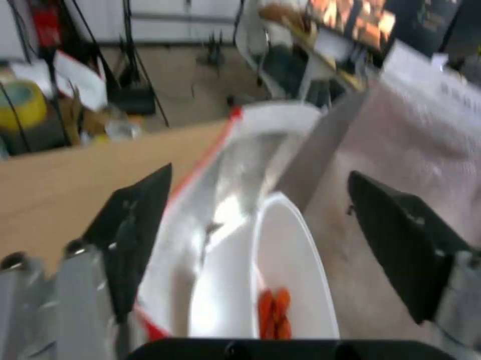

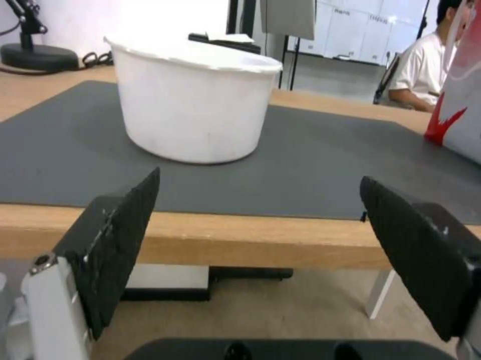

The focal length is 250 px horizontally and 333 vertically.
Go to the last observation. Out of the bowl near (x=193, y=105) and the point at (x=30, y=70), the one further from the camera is the point at (x=30, y=70).
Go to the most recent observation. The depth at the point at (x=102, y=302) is 0.08 metres.
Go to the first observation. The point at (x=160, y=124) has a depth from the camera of 1.89 metres.
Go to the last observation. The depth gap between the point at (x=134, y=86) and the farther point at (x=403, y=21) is 2.47 metres.
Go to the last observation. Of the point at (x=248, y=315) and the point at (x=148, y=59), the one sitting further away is the point at (x=248, y=315).
